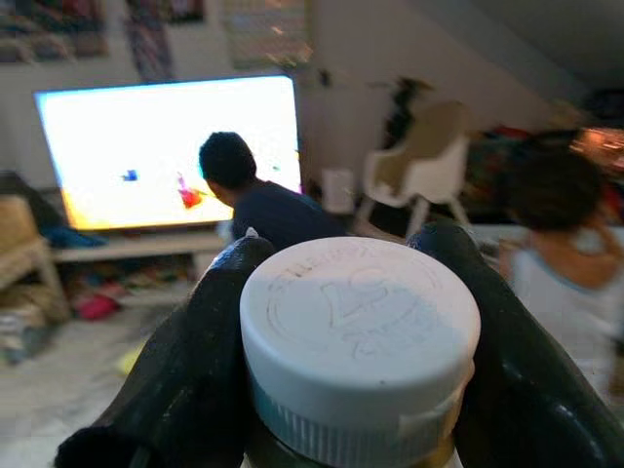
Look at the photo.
Q1. Does the surface at (x=468, y=307) appear closer to the camera than the surface at (x=262, y=196) in this picture? Yes or no?
A1. Yes

Q2. the depth at the surface at (x=495, y=299)?
A2. Around 0.066 meters

Q3. Can you tell me whether the white cap at (x=359, y=327) or the surface at (x=206, y=158) is closer to the camera?
A3. The white cap at (x=359, y=327)

Q4. Give me the range from the camera to the surface at (x=324, y=278).
A4. Around 0.067 meters

Q5. Using depth, how far is the surface at (x=206, y=158) from the white cap at (x=359, y=327)?
A5. Around 1.117 meters

Q6. How far is the surface at (x=262, y=196) located from the surface at (x=324, y=278)?
A6. Around 1.023 meters

Q7. Estimate the distance that separates the surface at (x=260, y=403) and the surface at (x=468, y=307).
A7. Around 0.035 meters

